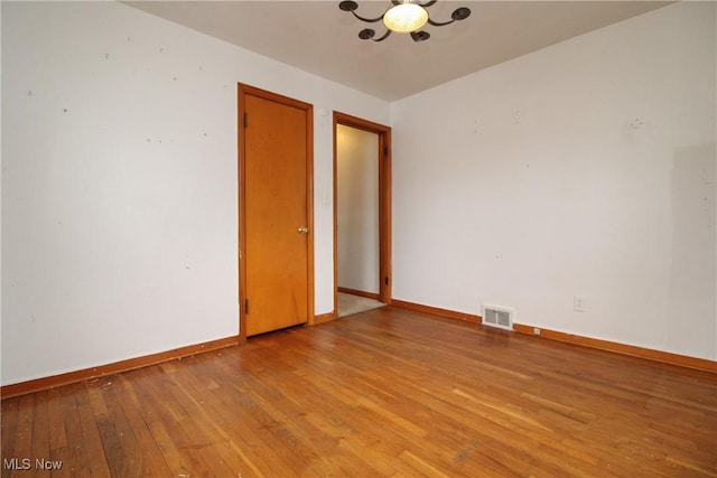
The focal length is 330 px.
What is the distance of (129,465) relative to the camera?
1.36 meters

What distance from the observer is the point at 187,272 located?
2527 millimetres

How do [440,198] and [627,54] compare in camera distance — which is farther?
[440,198]

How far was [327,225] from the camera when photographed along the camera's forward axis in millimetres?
3453

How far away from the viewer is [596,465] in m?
1.34

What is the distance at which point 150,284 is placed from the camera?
2350 mm

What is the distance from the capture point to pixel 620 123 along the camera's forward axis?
249 cm

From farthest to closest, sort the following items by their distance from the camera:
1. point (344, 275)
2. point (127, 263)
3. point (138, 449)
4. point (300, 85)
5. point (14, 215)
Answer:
1. point (344, 275)
2. point (300, 85)
3. point (127, 263)
4. point (14, 215)
5. point (138, 449)

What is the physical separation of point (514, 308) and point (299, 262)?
210cm

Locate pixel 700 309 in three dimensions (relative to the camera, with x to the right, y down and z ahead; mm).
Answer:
(2303, 475, 2207)

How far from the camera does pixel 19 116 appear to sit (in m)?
1.89

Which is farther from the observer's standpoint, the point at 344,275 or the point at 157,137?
the point at 344,275

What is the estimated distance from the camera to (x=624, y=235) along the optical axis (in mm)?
2475

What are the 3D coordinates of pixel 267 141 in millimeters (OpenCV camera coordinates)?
(-830, -886, 2980)

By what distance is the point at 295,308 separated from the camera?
10.6 ft

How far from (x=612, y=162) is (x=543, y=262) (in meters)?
0.93

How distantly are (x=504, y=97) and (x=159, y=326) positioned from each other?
3.54 metres

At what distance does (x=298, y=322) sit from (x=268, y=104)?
6.86 ft

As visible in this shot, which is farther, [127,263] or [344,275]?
[344,275]

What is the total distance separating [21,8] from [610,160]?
400cm

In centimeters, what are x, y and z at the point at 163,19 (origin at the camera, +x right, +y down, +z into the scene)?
(-142, -160, 238)

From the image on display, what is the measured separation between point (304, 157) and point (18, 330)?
2.39 metres

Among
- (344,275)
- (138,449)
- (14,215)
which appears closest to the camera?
(138,449)
